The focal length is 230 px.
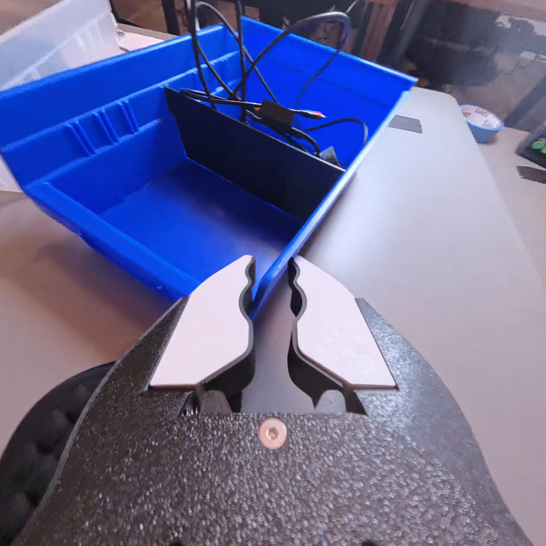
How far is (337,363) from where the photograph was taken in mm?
69

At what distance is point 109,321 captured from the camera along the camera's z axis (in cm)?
18.2

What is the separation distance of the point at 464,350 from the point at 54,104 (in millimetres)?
379

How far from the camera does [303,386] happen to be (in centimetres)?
7.4

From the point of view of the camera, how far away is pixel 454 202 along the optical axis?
30.3 centimetres

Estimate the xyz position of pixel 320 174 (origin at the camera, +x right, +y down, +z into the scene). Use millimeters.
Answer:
(40, -83, 193)

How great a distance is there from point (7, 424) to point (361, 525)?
0.712ft

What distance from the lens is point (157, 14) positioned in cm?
255.2

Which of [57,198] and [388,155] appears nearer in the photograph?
[57,198]

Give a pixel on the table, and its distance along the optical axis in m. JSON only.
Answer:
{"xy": [428, 266], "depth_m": 0.245}

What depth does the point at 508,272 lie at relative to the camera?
0.829ft

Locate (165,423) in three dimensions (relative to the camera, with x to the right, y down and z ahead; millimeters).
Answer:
(-26, 36, 55)

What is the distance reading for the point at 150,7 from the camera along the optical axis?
8.656 feet

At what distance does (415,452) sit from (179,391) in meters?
0.057

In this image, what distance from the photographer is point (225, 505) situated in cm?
4.0

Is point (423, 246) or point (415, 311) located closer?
point (415, 311)

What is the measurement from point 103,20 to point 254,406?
0.482 meters

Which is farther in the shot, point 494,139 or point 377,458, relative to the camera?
point 494,139
